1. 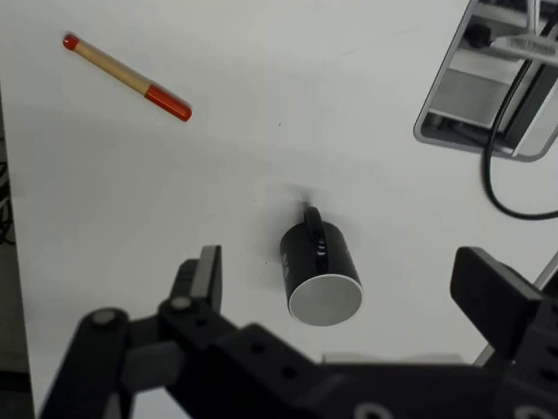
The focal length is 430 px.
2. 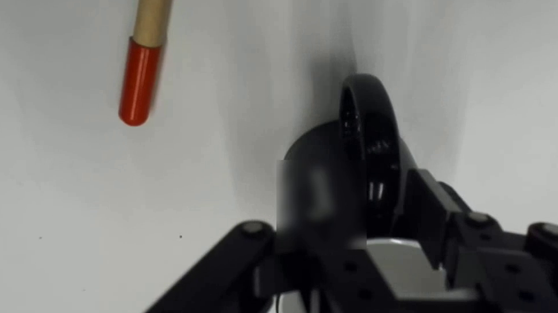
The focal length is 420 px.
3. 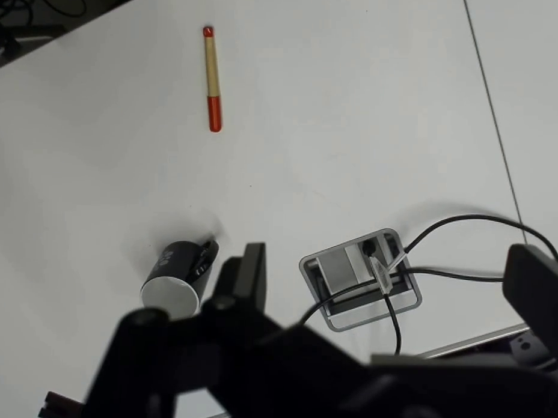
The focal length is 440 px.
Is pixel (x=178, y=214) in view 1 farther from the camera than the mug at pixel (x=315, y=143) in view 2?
Yes.
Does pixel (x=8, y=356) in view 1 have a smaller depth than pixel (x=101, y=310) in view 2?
No.
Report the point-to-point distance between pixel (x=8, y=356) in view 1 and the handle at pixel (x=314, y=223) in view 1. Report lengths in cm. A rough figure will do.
164
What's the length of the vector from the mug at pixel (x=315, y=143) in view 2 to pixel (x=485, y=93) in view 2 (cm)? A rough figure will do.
10
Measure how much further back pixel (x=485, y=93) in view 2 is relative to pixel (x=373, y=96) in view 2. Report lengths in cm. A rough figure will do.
6
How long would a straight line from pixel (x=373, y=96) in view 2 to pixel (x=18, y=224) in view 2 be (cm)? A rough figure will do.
26
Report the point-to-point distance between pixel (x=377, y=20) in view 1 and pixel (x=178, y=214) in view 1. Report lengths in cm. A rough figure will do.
30
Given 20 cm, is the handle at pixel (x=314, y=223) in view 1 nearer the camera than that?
No.
